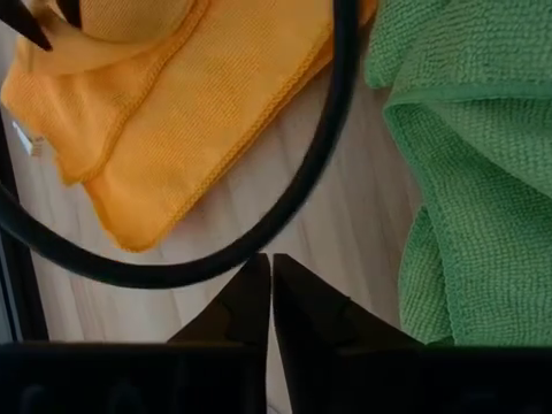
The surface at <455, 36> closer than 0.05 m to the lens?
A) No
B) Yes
A) No
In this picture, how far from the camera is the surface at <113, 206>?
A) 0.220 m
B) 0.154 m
A) 0.220 m
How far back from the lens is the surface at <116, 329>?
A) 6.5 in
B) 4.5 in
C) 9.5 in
C) 9.5 in
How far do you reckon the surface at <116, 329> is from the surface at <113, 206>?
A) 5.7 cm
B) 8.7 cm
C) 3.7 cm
B) 8.7 cm
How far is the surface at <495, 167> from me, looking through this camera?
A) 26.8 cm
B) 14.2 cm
B) 14.2 cm
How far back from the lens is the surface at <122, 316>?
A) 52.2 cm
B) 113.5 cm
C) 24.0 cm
C) 24.0 cm
